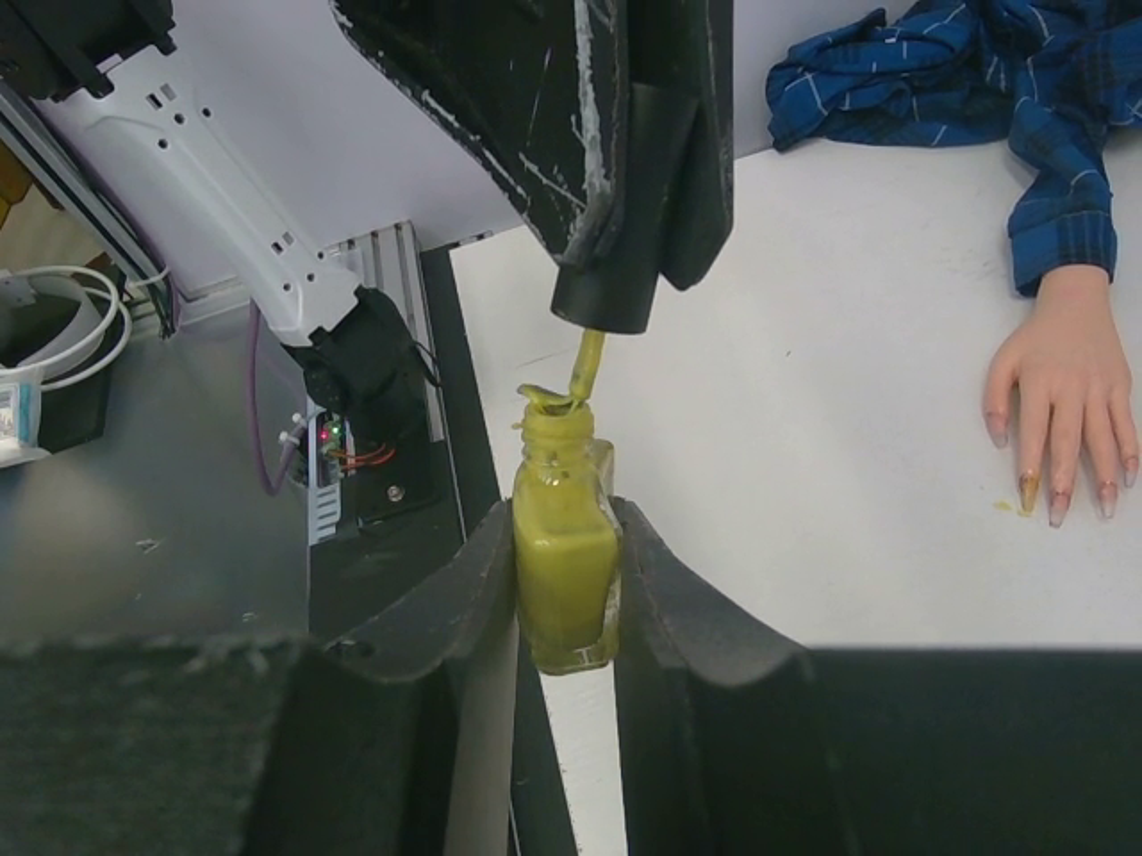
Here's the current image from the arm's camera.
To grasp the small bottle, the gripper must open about 1.7 cm.
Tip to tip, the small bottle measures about 4.7 cm.
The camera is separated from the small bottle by 11.0 cm.
